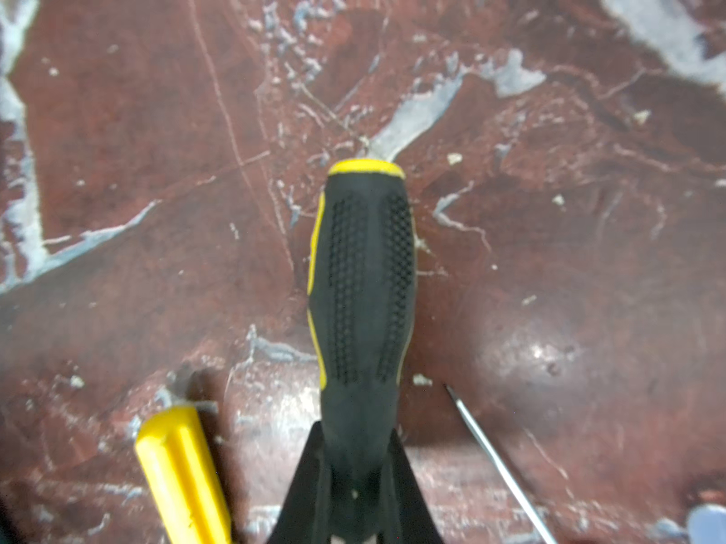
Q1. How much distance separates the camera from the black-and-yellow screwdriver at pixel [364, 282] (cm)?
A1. Roughly 6.4cm.

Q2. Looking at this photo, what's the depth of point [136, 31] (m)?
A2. Roughly 0.081m.

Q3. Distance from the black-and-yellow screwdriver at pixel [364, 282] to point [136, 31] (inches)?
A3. Roughly 3.5in.

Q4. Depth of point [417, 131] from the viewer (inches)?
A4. Roughly 3.1in.

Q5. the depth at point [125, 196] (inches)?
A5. Roughly 3.6in.

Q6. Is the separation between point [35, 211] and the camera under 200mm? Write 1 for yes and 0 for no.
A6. 1

